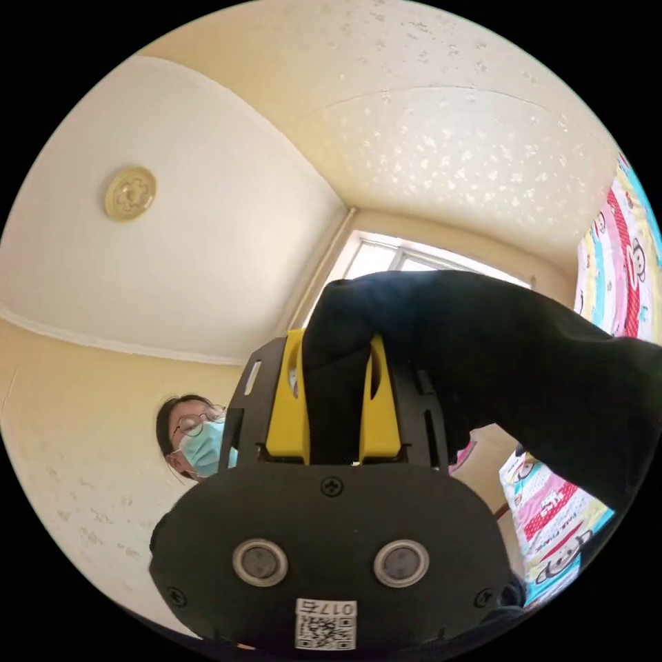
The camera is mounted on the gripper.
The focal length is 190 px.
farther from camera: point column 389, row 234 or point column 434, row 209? point column 389, row 234
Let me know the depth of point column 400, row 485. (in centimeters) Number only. 4.3
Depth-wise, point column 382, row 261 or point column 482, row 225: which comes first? point column 482, row 225
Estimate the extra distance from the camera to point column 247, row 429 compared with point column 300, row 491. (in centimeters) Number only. 2.2
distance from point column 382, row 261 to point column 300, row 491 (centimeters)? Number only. 231.3
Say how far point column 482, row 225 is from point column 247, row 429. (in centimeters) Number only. 185.8
